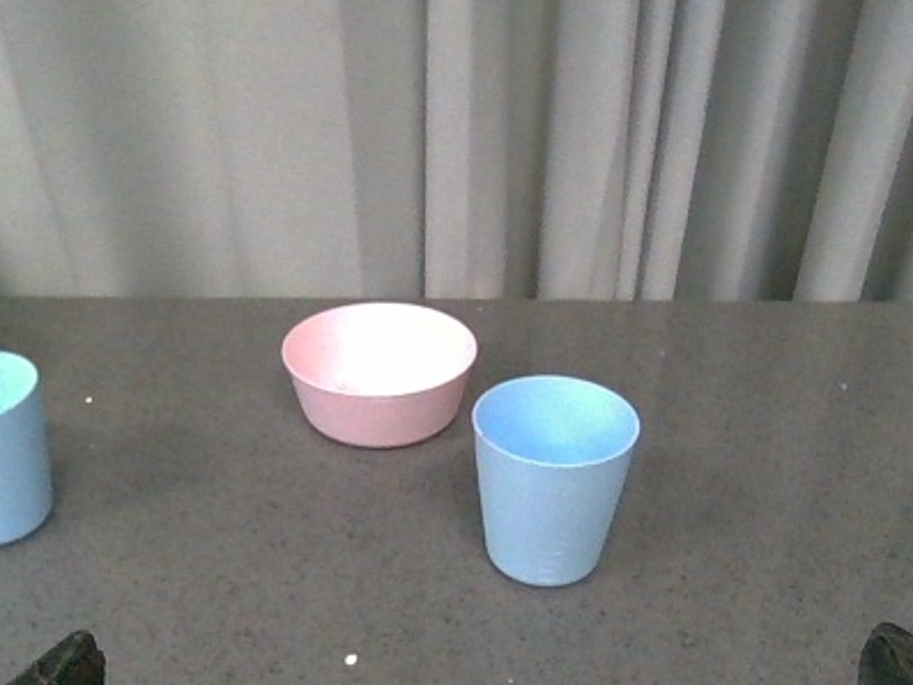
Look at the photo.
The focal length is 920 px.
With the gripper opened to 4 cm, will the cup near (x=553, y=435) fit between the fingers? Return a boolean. false
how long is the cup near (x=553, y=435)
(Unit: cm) 10.3
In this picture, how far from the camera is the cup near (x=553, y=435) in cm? 46.4
